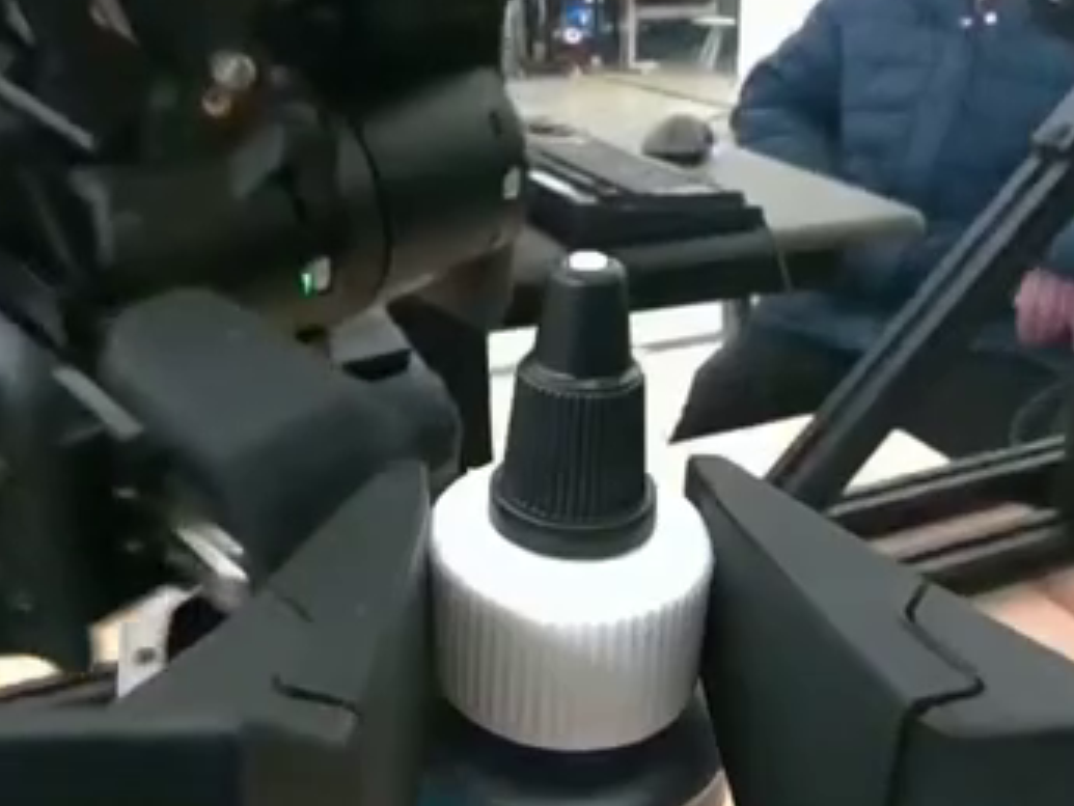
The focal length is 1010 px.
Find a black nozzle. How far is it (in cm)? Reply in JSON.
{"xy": [574, 493], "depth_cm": 8.9}
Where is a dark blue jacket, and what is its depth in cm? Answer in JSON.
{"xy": [898, 98], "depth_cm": 115.9}
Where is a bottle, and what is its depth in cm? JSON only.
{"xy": [574, 773], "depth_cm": 9.0}
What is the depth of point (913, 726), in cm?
6.3
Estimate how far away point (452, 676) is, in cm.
9.2
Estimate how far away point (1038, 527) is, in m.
0.47
